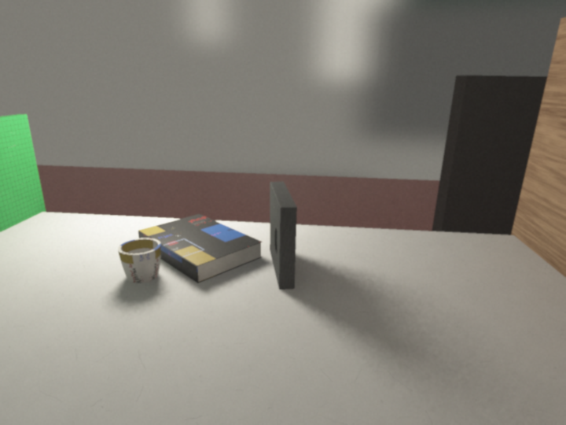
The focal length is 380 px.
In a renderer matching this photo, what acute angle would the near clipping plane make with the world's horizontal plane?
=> 71 deg.
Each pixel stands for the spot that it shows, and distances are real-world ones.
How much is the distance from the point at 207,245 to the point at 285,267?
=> 17.6 centimetres.
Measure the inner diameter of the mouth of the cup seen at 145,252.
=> 6.1 centimetres.
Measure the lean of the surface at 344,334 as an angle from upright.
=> 90 deg.
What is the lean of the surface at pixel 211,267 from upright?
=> 0 deg.
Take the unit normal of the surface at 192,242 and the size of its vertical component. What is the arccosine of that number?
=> 0 deg.
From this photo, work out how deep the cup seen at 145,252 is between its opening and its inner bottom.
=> 5.5 centimetres.
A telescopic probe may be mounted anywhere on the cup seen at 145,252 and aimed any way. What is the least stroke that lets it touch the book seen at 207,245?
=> 2.2 centimetres.
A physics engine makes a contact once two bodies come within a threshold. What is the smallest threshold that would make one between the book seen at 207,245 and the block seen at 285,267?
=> 1.8 centimetres.
